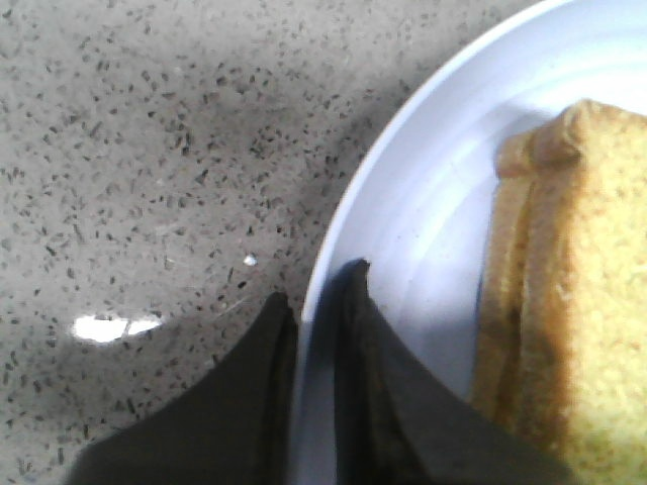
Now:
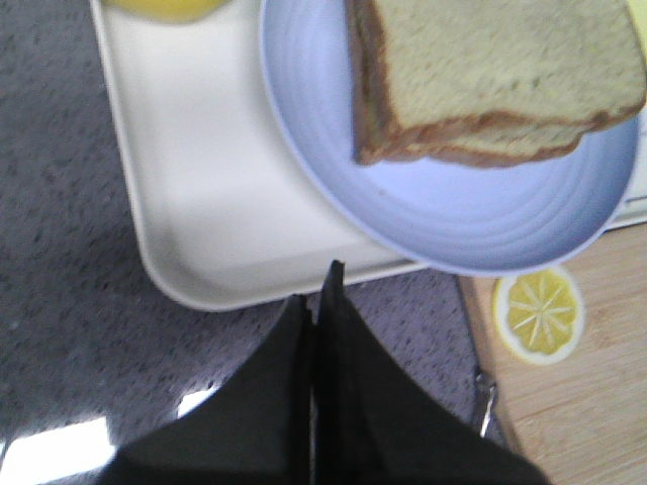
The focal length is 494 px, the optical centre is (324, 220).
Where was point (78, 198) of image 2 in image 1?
out of view
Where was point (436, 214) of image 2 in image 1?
out of view
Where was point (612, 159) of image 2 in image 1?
out of view
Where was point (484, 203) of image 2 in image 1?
out of view
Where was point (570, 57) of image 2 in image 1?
out of view
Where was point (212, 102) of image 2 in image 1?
out of view
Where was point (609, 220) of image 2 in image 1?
out of view
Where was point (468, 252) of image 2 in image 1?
out of view
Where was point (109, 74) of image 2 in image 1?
out of view
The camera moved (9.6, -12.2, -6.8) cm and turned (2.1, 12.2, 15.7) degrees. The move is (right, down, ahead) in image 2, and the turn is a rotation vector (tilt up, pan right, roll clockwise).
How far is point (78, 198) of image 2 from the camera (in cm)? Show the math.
Same point in image 1: out of view, so can't triangulate
Estimated depth: about 22.9 cm
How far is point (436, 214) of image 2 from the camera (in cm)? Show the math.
Same point in image 1: out of view, so can't triangulate
Estimated depth: about 28.0 cm
